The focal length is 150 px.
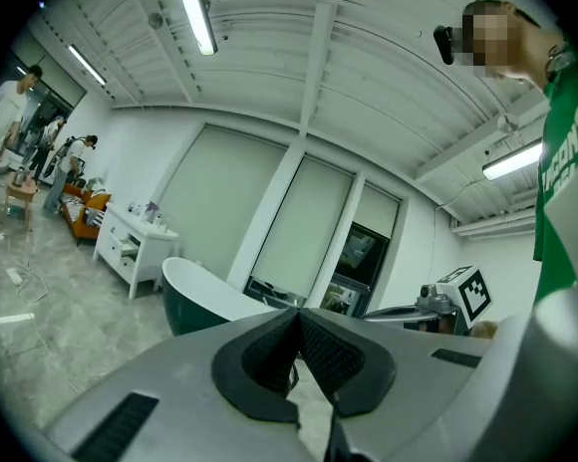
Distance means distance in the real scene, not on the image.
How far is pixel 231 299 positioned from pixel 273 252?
734 mm

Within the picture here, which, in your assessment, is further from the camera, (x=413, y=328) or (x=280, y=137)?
(x=280, y=137)

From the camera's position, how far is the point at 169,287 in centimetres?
89.8

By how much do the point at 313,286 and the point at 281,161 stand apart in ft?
5.389

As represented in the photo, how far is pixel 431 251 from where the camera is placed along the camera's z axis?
170.2 cm

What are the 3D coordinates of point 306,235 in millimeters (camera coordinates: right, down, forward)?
(222, 57, 1898)

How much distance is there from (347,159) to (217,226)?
76.89 inches

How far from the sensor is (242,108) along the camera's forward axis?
69.18 inches

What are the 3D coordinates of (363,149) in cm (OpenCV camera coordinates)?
(94.6, -105.9, 168.9)

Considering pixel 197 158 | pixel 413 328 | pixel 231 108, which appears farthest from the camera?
pixel 197 158

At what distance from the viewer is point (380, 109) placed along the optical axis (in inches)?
47.54

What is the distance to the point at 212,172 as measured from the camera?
6.536 ft

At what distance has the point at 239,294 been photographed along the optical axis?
1.537 metres

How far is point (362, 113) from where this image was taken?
135.9 cm

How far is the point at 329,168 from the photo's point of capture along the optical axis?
2.048 metres

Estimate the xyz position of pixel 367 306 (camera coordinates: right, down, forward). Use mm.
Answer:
(1100, 1067, 1835)

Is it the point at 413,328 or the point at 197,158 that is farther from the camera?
the point at 197,158

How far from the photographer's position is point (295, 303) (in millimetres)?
1811

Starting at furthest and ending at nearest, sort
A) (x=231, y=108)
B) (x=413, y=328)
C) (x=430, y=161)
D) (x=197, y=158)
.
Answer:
(x=197, y=158) > (x=231, y=108) > (x=430, y=161) > (x=413, y=328)

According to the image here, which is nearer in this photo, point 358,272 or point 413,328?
point 413,328

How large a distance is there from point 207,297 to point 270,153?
2.005 m

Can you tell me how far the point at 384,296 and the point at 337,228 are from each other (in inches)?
42.22

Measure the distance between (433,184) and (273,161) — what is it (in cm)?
232.4
